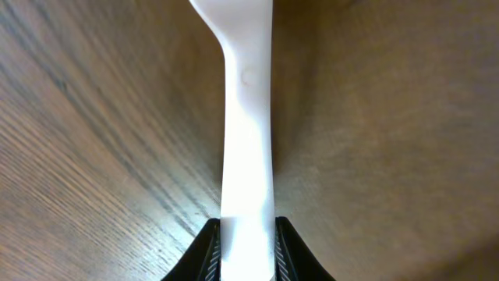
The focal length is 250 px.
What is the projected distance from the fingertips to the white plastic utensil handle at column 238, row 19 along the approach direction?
15 mm

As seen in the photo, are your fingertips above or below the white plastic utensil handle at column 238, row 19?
below

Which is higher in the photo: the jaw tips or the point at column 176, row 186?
the point at column 176, row 186

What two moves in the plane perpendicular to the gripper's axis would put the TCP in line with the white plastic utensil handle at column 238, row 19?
left by 3 mm / up by 72 mm

